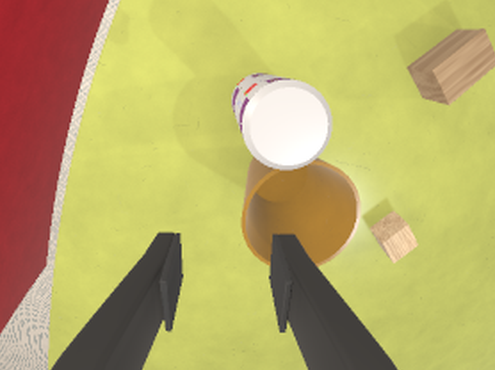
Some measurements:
Are the gripper and the can @ (282, 120) aligned to within 0.05 meters?

No.

Are the gripper and the cup @ (300, 209) aligned to within 0.03 meters?

No.

Compute the left/right, up/down and forward/back components of the move to the block @ (453, 64), in the hand frame. Measure in meters.

0.21 meters to the right, 0.11 meters up and 0.14 meters forward.

To aim the TCP right at the surface at (417, 251), is that up or down in the image?

Down.

